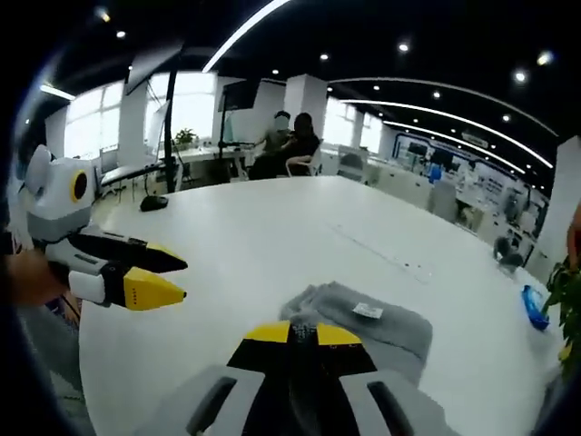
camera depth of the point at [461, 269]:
36 centimeters
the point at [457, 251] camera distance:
45 centimeters
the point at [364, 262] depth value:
36 centimeters
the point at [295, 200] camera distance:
63 centimeters
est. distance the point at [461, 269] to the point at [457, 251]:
12 centimeters
